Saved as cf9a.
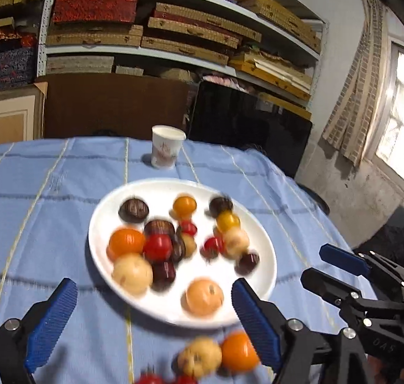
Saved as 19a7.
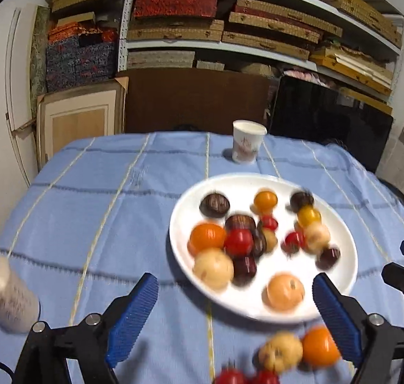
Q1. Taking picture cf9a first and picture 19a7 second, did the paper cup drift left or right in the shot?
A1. right

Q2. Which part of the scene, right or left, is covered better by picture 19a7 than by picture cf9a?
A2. left

